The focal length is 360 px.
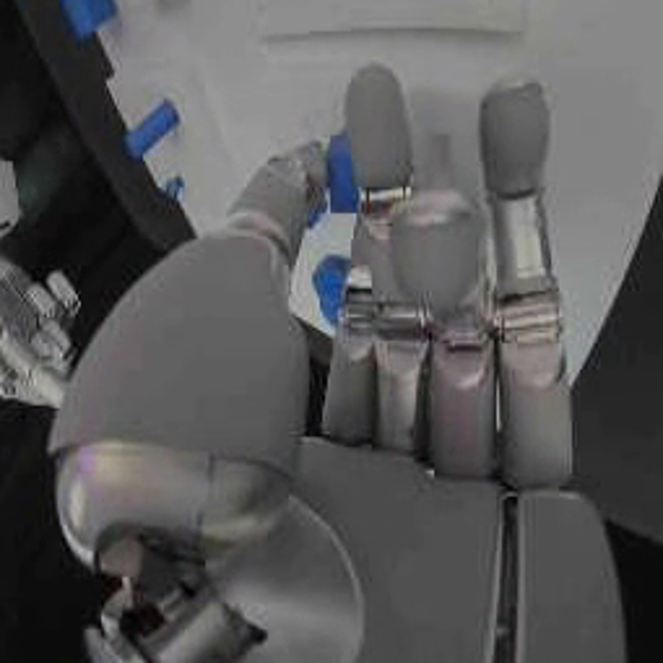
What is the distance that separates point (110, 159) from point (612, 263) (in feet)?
2.01

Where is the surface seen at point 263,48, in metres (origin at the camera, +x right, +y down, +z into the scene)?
(-0.031, -0.103, 0.137)

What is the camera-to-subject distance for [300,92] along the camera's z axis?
0.14 metres

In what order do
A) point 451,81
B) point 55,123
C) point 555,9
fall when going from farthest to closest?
point 55,123 → point 451,81 → point 555,9

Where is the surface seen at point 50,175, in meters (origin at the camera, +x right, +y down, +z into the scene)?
(-0.925, -0.367, 0.877)

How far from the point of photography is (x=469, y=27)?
0.08m

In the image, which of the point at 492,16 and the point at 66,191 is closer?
the point at 492,16

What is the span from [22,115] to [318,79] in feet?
3.78

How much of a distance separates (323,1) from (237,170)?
138mm

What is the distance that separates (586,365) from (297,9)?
7.75 inches

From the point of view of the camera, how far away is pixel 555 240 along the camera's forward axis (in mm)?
123

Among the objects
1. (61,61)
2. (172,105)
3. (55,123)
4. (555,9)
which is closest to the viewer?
(555,9)

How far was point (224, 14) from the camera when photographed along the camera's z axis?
5.26 inches

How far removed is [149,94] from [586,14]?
264mm

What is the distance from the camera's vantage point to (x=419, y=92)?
11.1 centimetres

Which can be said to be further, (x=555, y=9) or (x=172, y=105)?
(x=172, y=105)

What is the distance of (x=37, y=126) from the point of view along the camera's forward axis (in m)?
0.76

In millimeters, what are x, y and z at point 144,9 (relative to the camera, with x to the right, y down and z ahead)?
(-120, -159, 163)

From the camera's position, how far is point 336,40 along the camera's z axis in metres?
0.12

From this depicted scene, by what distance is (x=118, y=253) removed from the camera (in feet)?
3.93

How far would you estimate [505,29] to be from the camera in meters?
0.08

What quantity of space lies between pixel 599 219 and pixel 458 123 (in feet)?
0.20

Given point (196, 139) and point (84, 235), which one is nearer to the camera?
point (196, 139)
